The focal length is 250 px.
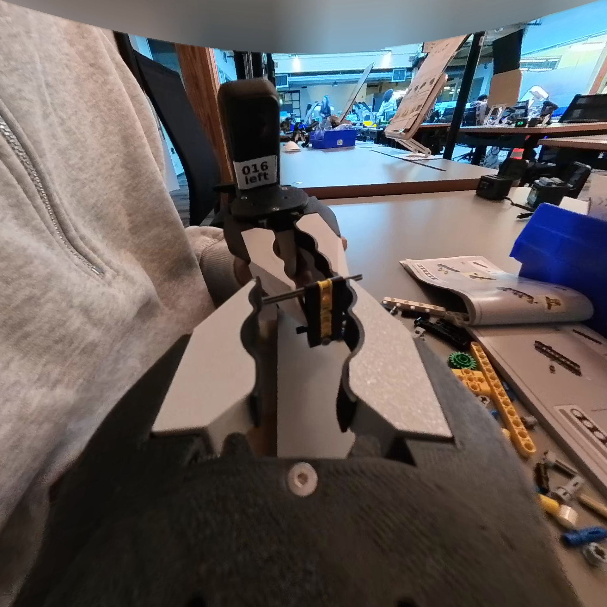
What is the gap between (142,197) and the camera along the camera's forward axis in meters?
0.203

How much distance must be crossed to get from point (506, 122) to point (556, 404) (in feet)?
9.644

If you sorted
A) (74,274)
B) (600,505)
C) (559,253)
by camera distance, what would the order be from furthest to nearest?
(559,253), (600,505), (74,274)

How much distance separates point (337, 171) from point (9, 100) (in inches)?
38.57

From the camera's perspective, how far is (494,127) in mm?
2022

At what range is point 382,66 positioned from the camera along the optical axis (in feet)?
15.741

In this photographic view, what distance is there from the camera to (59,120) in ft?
0.477

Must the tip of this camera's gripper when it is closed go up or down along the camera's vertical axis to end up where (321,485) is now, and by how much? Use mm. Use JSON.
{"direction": "down", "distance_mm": 50}

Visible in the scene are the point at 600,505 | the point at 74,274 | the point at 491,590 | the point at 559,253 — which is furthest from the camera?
the point at 559,253

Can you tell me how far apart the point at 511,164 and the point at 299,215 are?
2.459 feet

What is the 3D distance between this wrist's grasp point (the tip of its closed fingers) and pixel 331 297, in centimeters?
2.1

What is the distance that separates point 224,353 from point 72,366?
76 mm

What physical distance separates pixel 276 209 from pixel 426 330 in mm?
201

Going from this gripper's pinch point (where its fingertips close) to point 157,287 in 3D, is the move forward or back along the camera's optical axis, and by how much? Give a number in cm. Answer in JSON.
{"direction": "forward", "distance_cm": 7.3}

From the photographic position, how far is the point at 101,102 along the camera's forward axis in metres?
0.176

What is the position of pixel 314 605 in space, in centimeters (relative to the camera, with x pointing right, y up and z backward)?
(0.2, -4.3, -3.6)

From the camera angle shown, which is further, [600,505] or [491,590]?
[600,505]

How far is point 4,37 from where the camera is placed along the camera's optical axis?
0.116 m

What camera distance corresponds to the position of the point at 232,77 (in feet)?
13.757

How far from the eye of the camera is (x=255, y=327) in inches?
4.17

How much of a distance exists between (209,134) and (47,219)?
1.814 meters

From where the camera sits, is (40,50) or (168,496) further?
(40,50)

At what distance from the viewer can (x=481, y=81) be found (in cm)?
412.7

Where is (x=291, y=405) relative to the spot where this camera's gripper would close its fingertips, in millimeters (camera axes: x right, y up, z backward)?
(-10, -99, -59)

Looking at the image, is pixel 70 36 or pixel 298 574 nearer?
pixel 298 574

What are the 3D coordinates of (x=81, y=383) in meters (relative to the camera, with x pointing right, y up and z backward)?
(-0.095, -0.035, -0.109)

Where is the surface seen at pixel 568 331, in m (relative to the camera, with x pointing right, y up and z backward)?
(0.269, -0.029, -0.259)
